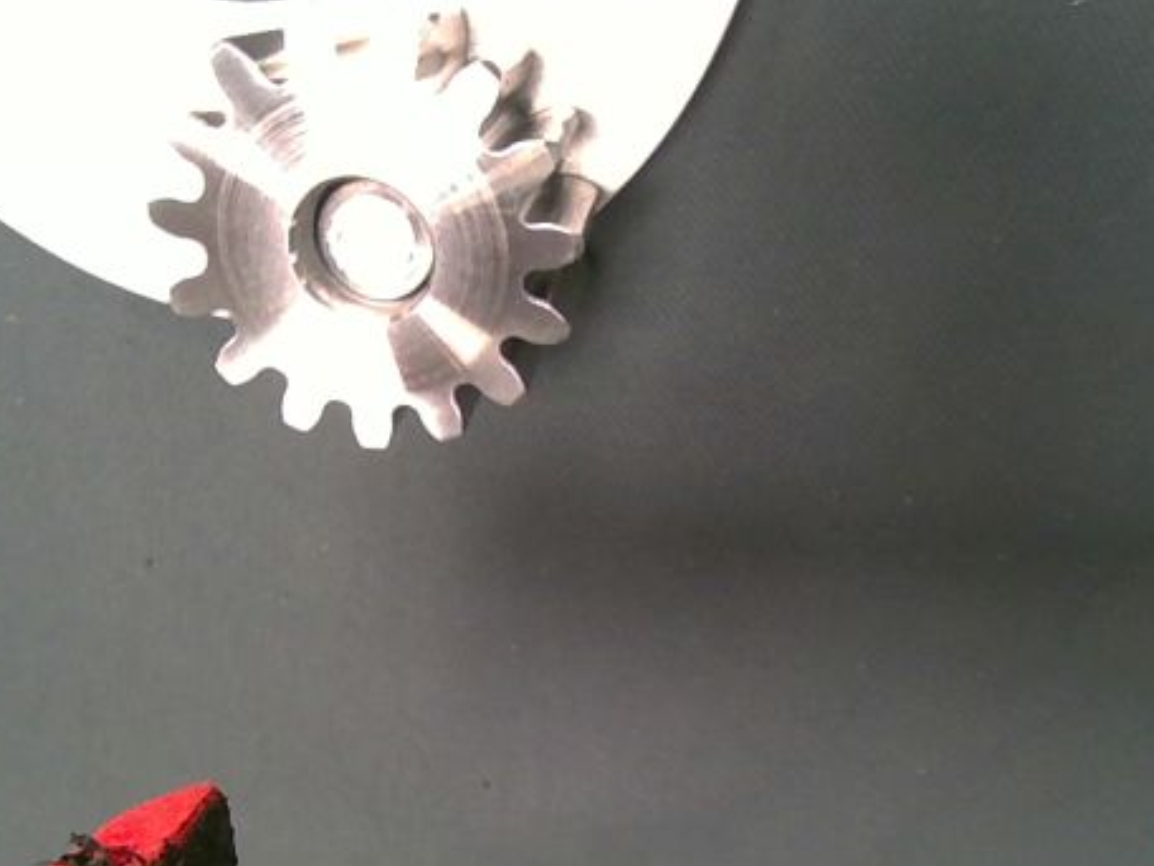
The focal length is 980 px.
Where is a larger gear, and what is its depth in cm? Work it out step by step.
Position in the image: (368, 246)
Opposite edges: (208, 255), (587, 211)
Size in pixels = sqrt((587 - 208)^2 + (255 - 211)^2) = 382 px
Physical size ≈ 4.9 cm
Depth = focal length * physical size / size in pixels = 980 * 4.9 / 382 = 12.6 cm
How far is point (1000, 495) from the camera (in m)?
0.163
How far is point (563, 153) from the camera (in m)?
0.129
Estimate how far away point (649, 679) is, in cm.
18.8
